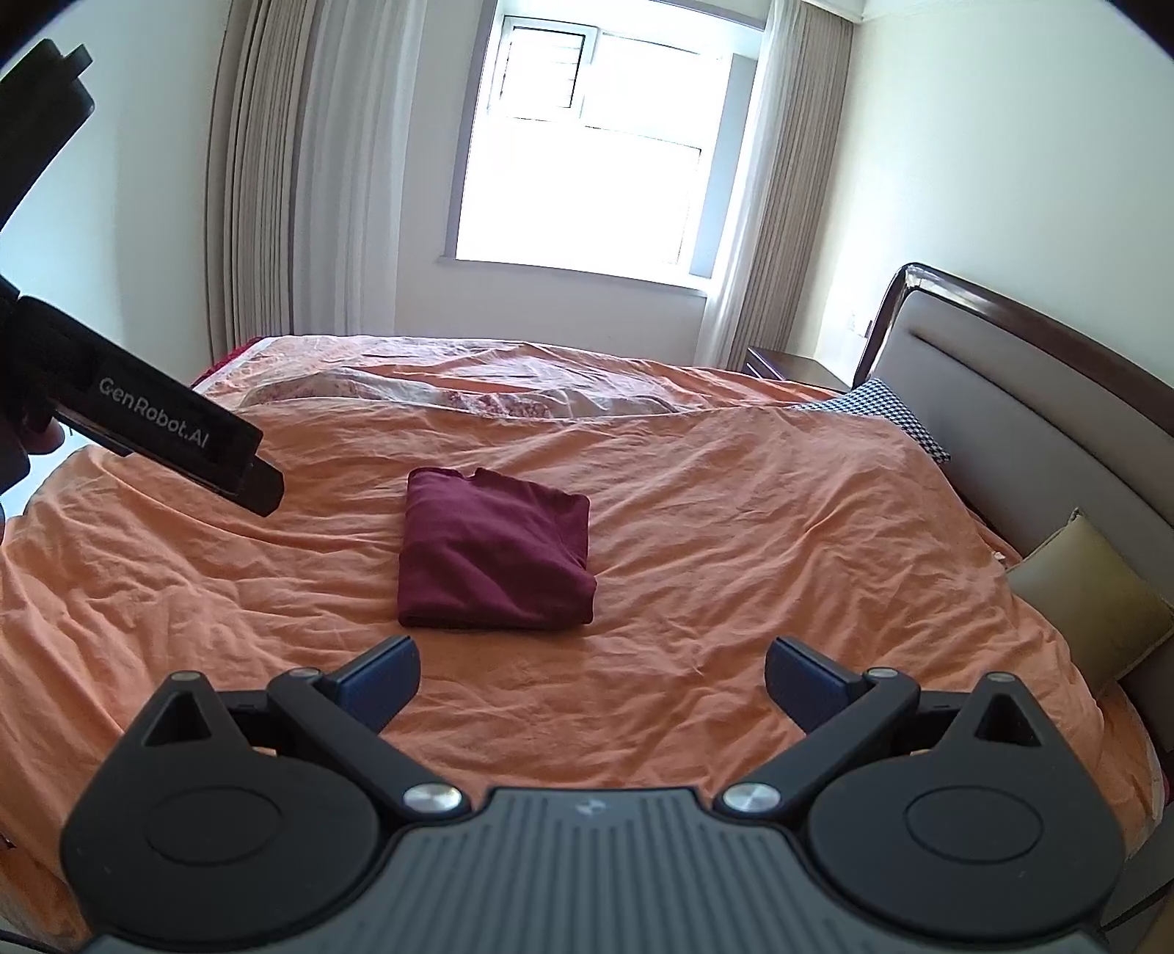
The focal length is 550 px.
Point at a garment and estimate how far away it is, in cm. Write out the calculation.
Pixel: (495, 548)
Edges: (403, 545), (587, 552)
Span in pixels = √((587 − 403)² + (552 − 545)²) = 184 px
Physical span ≈ 22.7 cm
Depth = focal length × physical span / span in pixels = 550 × 22.7 / 184 = 67.9 cm
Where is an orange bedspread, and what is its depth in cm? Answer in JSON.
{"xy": [739, 528], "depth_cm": 80.0}
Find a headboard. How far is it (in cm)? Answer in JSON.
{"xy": [1049, 425], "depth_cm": 98.3}
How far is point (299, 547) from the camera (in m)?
0.63
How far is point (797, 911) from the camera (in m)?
0.04
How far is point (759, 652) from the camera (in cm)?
59.7
